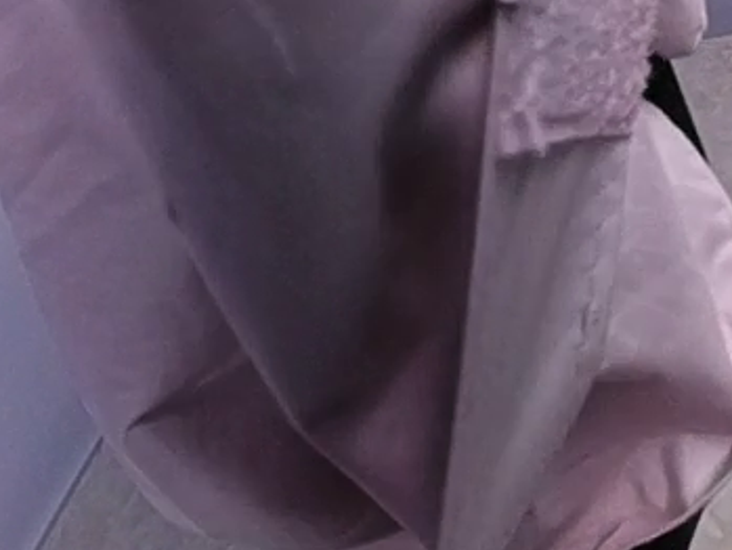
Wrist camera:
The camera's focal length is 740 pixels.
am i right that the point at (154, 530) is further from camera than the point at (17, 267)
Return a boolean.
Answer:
False
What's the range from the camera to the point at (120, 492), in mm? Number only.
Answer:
540
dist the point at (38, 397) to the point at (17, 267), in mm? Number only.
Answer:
115
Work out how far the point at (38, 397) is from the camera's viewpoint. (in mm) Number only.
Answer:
604
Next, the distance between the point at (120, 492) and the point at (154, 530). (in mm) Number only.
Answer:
70
